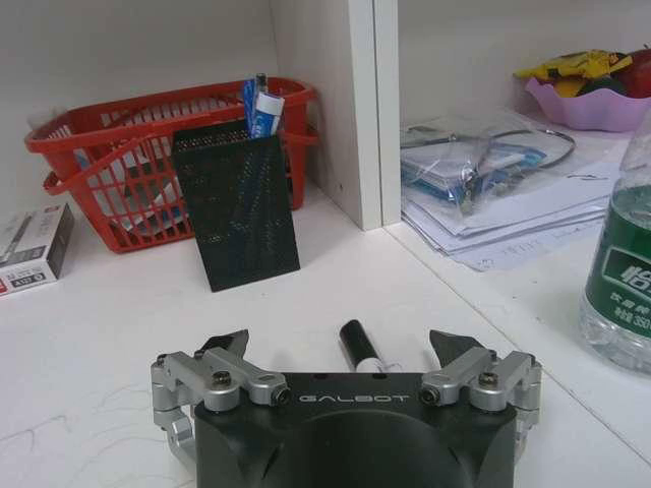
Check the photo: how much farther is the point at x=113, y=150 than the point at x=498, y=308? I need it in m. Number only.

0.053

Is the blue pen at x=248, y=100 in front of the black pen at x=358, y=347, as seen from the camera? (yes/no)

No

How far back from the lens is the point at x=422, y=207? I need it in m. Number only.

0.355

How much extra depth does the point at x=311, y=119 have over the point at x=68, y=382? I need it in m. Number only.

0.176

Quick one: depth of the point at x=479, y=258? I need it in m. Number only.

0.302

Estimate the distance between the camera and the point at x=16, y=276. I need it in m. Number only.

0.330

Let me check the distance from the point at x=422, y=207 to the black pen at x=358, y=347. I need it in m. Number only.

0.178

